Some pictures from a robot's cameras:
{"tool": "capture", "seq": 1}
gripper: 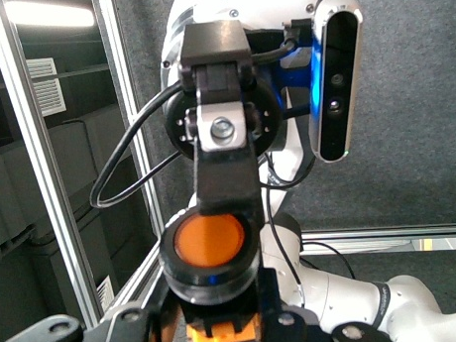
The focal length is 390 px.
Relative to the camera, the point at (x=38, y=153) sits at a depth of 919 millimeters.
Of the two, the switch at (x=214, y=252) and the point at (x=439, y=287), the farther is the point at (x=439, y=287).
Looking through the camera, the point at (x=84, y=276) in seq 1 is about 1049 millimeters away.
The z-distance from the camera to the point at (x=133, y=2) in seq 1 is 1407 millimeters.
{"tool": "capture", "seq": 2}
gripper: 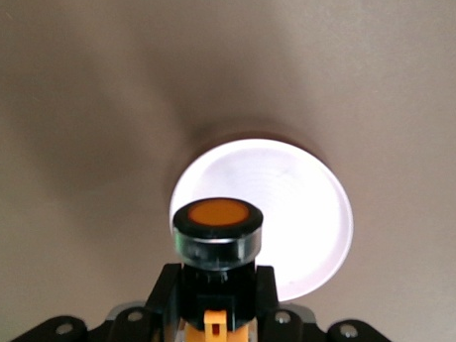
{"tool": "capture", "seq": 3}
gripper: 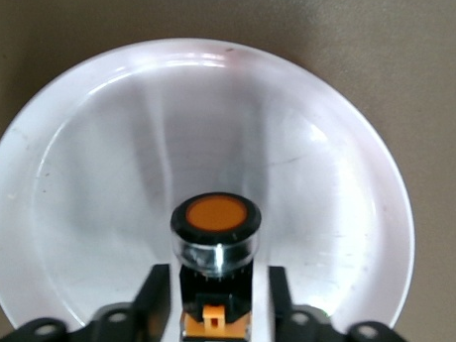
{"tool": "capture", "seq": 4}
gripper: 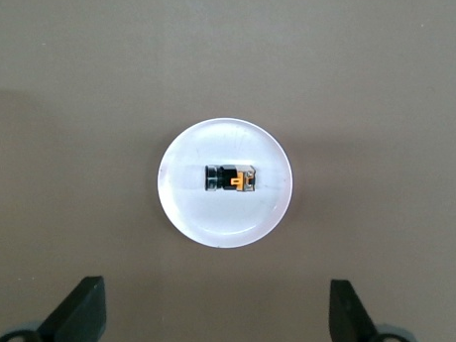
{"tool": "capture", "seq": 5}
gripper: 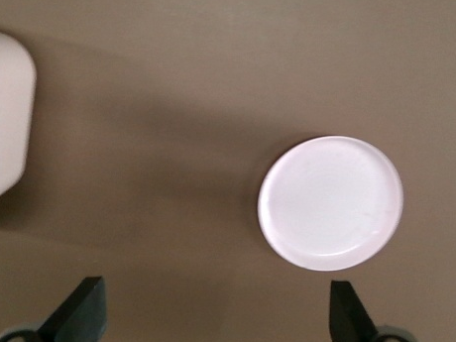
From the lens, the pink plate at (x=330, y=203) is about 507 millimeters away.
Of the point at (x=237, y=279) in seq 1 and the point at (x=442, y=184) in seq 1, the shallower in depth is the point at (x=237, y=279) in seq 1.
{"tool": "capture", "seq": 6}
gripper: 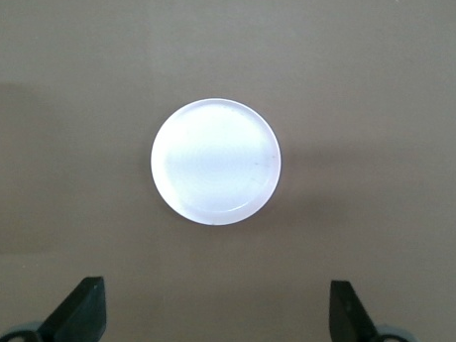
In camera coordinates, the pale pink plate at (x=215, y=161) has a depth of 566 millimeters.
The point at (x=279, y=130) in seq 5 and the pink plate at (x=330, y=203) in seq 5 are 121 millimeters apart.
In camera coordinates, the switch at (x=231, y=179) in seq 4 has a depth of 543 millimeters.
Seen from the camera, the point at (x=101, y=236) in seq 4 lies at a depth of 570 millimeters.
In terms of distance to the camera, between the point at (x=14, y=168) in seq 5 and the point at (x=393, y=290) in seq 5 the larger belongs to the point at (x=393, y=290) in seq 5.
